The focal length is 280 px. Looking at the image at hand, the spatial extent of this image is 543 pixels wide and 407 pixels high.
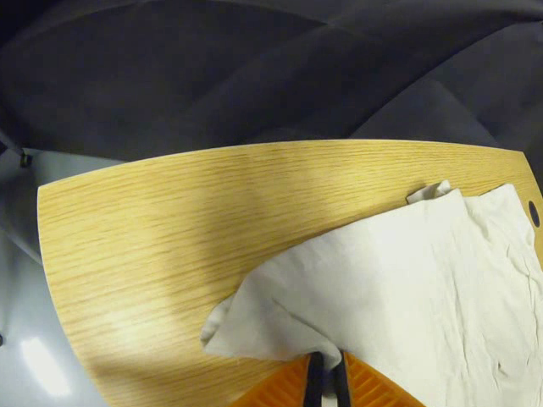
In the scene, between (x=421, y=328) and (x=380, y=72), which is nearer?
(x=421, y=328)

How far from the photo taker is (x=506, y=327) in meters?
0.188

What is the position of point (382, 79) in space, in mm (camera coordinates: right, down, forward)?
(227, -327, 516)

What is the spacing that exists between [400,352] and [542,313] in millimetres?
344

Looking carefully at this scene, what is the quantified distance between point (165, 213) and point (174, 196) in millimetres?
12

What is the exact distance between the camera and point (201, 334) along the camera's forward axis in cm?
11.5

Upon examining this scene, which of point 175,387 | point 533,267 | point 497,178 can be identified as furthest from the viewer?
point 497,178

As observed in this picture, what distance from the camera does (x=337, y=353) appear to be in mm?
122

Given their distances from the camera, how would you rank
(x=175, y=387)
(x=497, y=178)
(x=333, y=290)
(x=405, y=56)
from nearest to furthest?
1. (x=175, y=387)
2. (x=333, y=290)
3. (x=497, y=178)
4. (x=405, y=56)

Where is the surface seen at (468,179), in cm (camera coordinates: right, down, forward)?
(23.8, -4.3, 26.9)

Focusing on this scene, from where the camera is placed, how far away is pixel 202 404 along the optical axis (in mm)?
97

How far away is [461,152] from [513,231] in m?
0.152

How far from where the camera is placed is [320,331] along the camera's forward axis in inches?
5.20

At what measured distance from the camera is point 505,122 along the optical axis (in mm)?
436

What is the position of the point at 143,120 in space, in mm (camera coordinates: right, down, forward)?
(-331, -245, 608)

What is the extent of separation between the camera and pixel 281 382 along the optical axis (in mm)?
92

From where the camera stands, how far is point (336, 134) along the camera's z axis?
0.753 metres

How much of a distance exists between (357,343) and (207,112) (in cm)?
63.5

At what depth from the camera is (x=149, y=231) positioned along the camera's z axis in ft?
0.415

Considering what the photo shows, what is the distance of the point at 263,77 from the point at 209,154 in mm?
458

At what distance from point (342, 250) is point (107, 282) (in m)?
0.135

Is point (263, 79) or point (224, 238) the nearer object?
point (224, 238)

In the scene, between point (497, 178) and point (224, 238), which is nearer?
point (224, 238)
